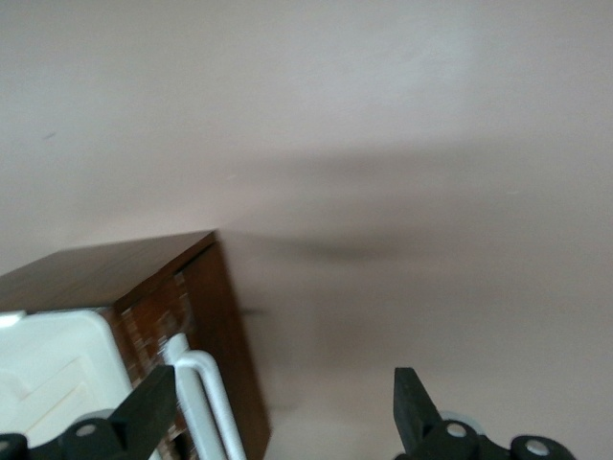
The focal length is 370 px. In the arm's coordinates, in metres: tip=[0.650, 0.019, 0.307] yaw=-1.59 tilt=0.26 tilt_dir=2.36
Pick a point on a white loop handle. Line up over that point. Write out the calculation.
White loop handle: pixel (206, 398)
Spot straight below the gripper: (344, 190)
Offset right in the picture ≈ -0.126 m
Offset up in the picture ≈ -0.185 m
Picture right, in the arm's axes = (cos(yaw), sin(yaw)) = (cos(-1.59), sin(-1.59)) = (-0.019, -1.000)
Picture up, in the arm's axes = (-sin(yaw), cos(yaw)) = (1.000, -0.019)
Move = offset right * picture right + offset up * picture up = -0.126 * (-0.019, -1.000) + (-0.185) * (1.000, -0.019) = (-0.183, 0.130) m
Goal = tip + move = (0.650, 0.019) + (-0.183, 0.130) = (0.467, 0.149) m
Length of the move = sqrt((-0.183)^2 + 0.130^2) = 0.224 m
Already lined up (within 0.02 m)? 0.224 >= 0.02, so no
